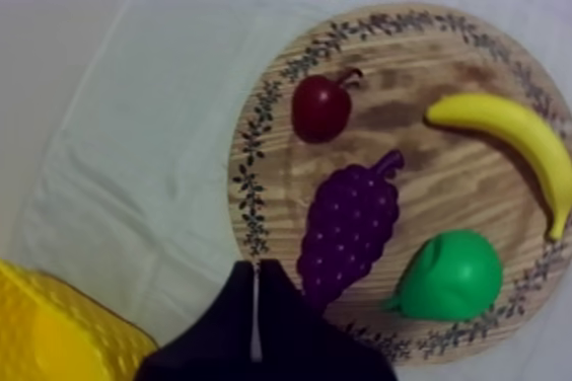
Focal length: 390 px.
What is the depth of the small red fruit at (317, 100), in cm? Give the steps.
True size ≈ 4.8 cm
Opposite edges: (295, 93), (350, 111)
Apparent size = √((350 − 295)² + (111 − 93)²) = 58 px
Depth = focal length × true size / apparent size = 390 × 4.8 / 58 = 32.3 cm
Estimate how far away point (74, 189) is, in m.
0.44
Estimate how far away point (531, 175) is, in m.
0.27
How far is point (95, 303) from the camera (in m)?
0.41
